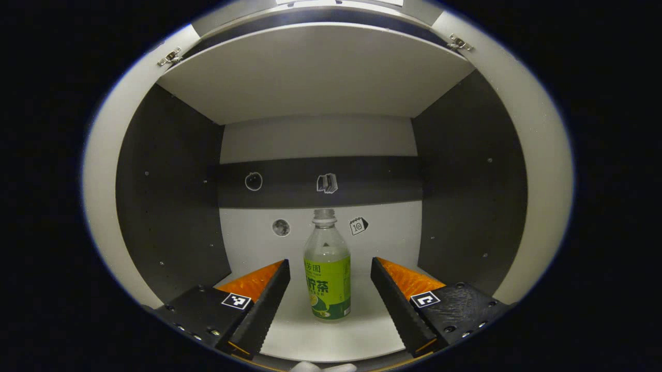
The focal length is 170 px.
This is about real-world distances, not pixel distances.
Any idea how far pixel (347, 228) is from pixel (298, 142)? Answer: The actual distance between pixel (347, 228) and pixel (298, 142) is close to 23.3 cm.
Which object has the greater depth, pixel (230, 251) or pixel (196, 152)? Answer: Comparing pixel (230, 251) with pixel (196, 152), the object at greater depth is pixel (230, 251).
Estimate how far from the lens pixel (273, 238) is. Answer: Along the camera's viewing axis, pixel (273, 238) is 33.3 cm out.
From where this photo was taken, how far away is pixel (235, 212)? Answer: Pixel (235, 212) sits 32.4 cm from the camera.
